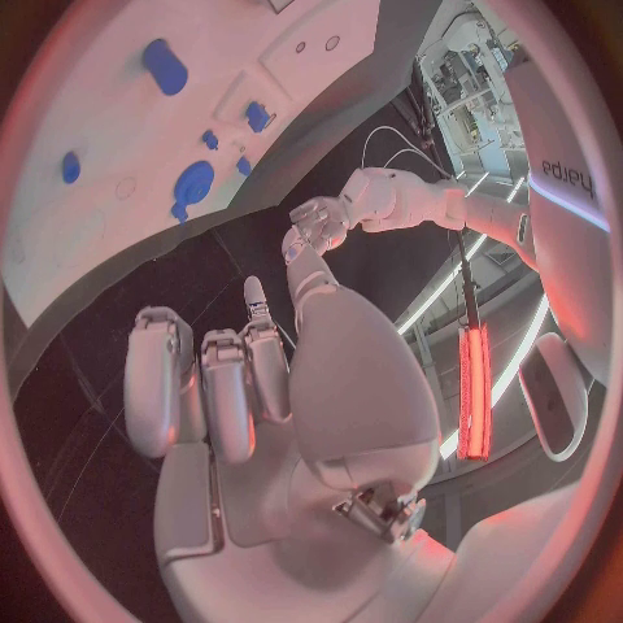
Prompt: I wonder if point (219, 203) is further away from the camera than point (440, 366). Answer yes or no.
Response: no

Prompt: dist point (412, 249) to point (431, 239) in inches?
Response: 8.3

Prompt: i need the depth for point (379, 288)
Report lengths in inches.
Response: 48.4

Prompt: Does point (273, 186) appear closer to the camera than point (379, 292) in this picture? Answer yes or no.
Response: yes

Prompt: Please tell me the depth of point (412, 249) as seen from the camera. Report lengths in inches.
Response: 45.1

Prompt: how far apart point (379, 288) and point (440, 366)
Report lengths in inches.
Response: 83.9

